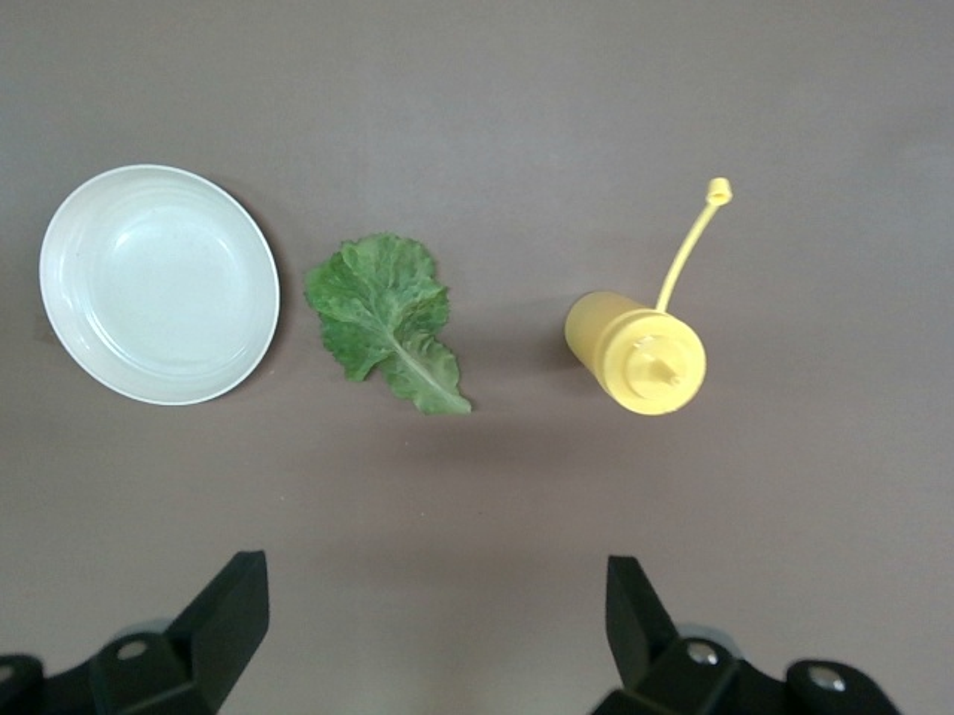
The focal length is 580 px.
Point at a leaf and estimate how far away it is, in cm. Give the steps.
Position in the image: (382, 306)
Edge pixels: (365, 238), (398, 397)
Size in the image = sqrt((398 - 365)^2 + (397 - 238)^2) = 162 px
True size: about 13.9 cm
Depth = focal length * true size / size in the image = 580 * 13.9 / 162 = 49.8 cm
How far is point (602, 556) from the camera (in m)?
0.55
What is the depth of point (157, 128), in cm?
47.3
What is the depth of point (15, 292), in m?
0.50
